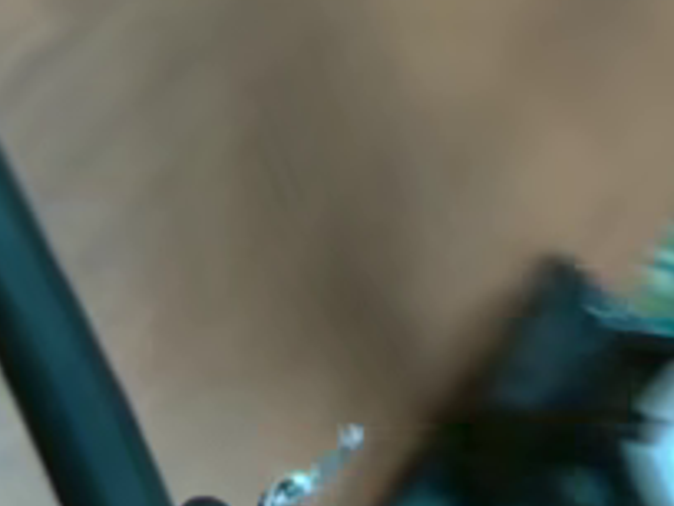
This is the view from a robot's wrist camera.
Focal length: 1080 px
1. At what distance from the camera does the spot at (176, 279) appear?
55.2 centimetres
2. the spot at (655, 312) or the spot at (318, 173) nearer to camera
The spot at (318, 173)
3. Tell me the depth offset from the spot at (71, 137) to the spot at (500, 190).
14.1 centimetres
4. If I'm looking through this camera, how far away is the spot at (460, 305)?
64.3 centimetres
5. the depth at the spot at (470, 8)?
70.0 centimetres
